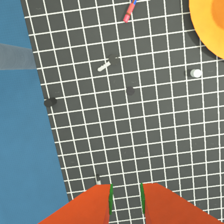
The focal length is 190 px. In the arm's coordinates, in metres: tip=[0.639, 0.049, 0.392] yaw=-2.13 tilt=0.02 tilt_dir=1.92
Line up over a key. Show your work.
Key: pixel (110, 61)
Spot straight below the gripper: (127, 101)
Offset right in the image ≈ -0.032 m
Offset up in the image ≈ 0.081 m
Image right, in the arm's axes = (cos(yaw), sin(yaw)) = (cos(-2.13), sin(-2.13)) = (-0.531, -0.848)
Image up, in the arm's axes = (-sin(yaw), cos(yaw)) = (0.848, -0.531)
Move = offset right × image right + offset up × image up = -0.032 × (-0.531, -0.848) + 0.081 × (0.848, -0.531) = (0.086, -0.016) m
Target = tip + move = (0.639, 0.049) + (0.086, -0.016) = (0.725, 0.033) m
Length of the move = √(0.086² + (-0.016)²) = 0.087 m
Already lined up (within 0.02 m)? 0.087 ≥ 0.02, so no
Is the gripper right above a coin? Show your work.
Coin: pixel (129, 91)
Spot straight below the gripper: (127, 101)
Offset right in the image ≈ 0.006 m
Offset up in the image ≈ 0.021 m
Image right, in the arm's axes = (cos(yaw), sin(yaw)) = (cos(-2.13), sin(-2.13)) = (-0.531, -0.848)
Image up, in the arm's axes = (-sin(yaw), cos(yaw)) = (0.848, -0.531)
Move = offset right × image right + offset up × image up = 0.006 × (-0.531, -0.848) + 0.021 × (0.848, -0.531) = (0.015, -0.016) m
Target = tip + move = (0.639, 0.049) + (0.015, -0.016) = (0.654, 0.033) m
Length of the move = √(0.015² + (-0.016)²) = 0.022 m
Lined up (within 0.02 m)? 0.022 ≥ 0.02, so no
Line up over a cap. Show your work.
Cap: pixel (195, 73)
Spot straight below the gripper: (127, 101)
Offset right in the image ≈ 0.134 m
Offset up in the image ≈ 0.057 m
Image right, in the arm's axes = (cos(yaw), sin(yaw)) = (cos(-2.13), sin(-2.13)) = (-0.531, -0.848)
Image up, in the arm's axes = (-sin(yaw), cos(yaw)) = (0.848, -0.531)
Move = offset right × image right + offset up × image up = 0.134 × (-0.531, -0.848) + 0.057 × (0.848, -0.531) = (-0.023, -0.144) m
Target = tip + move = (0.639, 0.049) + (-0.023, -0.144) = (0.616, -0.095) m
Length of the move = √((-0.023)² + (-0.144)²) = 0.146 m
Already lined up (within 0.02 m)? 0.146 ≥ 0.02, so no
